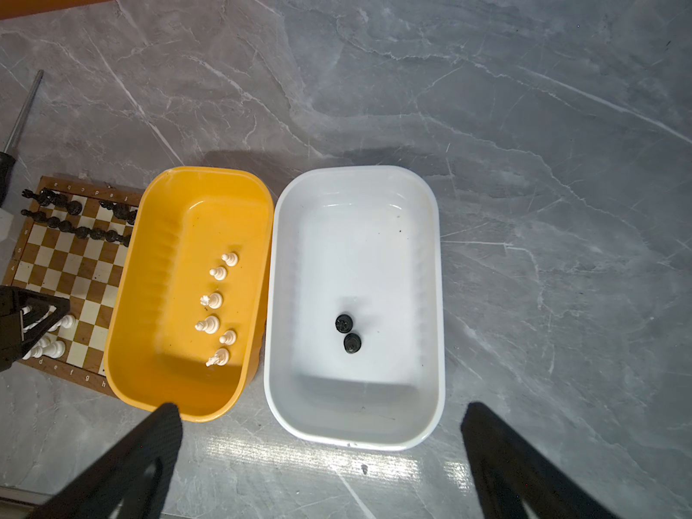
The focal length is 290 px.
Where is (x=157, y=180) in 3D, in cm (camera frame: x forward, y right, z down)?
(31.7, -21.9, -8.6)

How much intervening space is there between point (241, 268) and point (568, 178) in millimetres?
389

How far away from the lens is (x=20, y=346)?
0.786 feet

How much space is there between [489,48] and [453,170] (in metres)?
0.159

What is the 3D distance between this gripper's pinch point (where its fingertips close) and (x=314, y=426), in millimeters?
209

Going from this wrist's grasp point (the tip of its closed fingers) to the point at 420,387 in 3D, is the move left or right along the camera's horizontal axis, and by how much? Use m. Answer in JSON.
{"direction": "right", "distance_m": 0.084}

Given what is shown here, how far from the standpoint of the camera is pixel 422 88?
1.238 ft

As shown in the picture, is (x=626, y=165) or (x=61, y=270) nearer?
(x=626, y=165)

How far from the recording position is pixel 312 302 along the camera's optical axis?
34.5 centimetres

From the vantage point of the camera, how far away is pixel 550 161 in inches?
13.77

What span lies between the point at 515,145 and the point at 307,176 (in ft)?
0.811

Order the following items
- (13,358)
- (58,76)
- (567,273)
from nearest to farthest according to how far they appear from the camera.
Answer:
1. (13,358)
2. (567,273)
3. (58,76)

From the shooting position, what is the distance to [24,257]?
1.230 ft

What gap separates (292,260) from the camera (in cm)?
33.4

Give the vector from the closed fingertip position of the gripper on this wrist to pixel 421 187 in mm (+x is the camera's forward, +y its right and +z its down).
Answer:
(196, 81, -114)

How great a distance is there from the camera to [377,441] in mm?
260

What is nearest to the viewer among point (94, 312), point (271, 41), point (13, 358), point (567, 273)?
point (13, 358)

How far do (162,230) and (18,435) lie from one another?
324 mm

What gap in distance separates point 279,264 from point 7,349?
0.244 meters

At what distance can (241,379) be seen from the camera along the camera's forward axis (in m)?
0.276

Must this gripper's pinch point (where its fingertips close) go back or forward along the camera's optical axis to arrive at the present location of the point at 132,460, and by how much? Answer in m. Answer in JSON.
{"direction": "back", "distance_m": 0.026}

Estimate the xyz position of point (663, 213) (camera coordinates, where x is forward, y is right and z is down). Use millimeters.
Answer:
(332, 325, -45)

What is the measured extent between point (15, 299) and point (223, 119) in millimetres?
299

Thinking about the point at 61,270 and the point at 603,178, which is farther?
the point at 61,270

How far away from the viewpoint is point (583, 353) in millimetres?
318

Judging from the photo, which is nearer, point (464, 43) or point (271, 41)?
point (464, 43)

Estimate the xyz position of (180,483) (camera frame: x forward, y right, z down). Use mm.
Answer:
(329, -193, 243)
